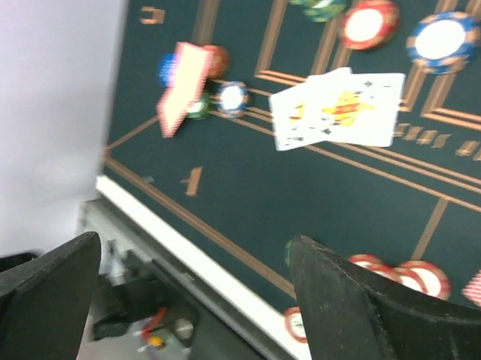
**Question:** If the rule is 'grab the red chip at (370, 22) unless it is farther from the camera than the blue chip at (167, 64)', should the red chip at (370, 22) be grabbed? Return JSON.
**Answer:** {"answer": "yes"}

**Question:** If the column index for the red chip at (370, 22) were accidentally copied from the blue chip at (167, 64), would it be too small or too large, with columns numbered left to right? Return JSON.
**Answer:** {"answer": "too small"}

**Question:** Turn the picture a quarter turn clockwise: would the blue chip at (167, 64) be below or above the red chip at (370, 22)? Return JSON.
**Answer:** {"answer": "above"}

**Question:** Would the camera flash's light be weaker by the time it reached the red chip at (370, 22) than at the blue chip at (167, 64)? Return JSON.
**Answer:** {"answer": "no"}

